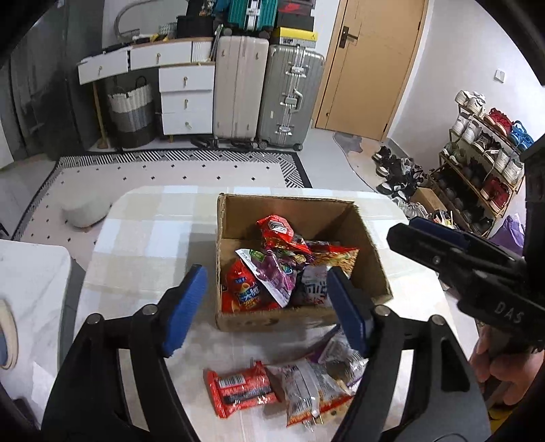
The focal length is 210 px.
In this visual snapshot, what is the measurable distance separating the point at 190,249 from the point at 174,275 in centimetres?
5.7

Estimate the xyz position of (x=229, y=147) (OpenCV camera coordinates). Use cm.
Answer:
(-26.2, -48.1, 143.0)

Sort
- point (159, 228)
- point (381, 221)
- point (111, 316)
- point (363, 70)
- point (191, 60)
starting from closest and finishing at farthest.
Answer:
point (111, 316) → point (159, 228) → point (381, 221) → point (191, 60) → point (363, 70)

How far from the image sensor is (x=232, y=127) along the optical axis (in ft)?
4.45

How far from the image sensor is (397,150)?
2016 mm

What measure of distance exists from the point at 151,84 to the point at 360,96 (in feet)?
6.34

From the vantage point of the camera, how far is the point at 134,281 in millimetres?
288

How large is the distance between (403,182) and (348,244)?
152.4cm

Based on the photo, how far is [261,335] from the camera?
0.27 m

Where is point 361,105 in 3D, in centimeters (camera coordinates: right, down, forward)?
(101.5, -116.9, 184.7)

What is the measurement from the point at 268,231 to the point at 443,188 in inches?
69.23

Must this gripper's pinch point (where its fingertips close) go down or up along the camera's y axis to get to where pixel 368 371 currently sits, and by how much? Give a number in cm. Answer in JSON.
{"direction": "down", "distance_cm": 1.9}

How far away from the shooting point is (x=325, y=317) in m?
0.21

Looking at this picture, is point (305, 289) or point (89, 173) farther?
point (89, 173)

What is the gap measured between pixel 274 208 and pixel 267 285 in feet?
0.36

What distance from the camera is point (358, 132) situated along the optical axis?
209.5 centimetres

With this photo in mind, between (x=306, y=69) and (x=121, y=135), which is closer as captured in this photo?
(x=306, y=69)

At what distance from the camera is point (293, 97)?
121.0 centimetres

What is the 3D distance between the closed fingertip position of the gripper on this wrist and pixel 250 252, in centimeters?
14.7

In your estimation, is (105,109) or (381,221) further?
(105,109)

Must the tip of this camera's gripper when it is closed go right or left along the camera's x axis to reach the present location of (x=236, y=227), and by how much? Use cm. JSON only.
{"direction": "left", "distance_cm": 4.5}

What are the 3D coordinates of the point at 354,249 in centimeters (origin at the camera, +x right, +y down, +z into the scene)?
(12.2, 4.8, 27.0)

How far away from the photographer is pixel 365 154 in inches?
71.02

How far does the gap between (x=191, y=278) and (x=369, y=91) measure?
2.38m

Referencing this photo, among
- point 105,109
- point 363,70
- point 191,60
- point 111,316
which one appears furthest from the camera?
point 363,70

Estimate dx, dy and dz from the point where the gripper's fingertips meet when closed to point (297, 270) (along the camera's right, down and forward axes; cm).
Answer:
(4.1, 3.8, 13.6)

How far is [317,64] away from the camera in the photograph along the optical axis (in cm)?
104.8
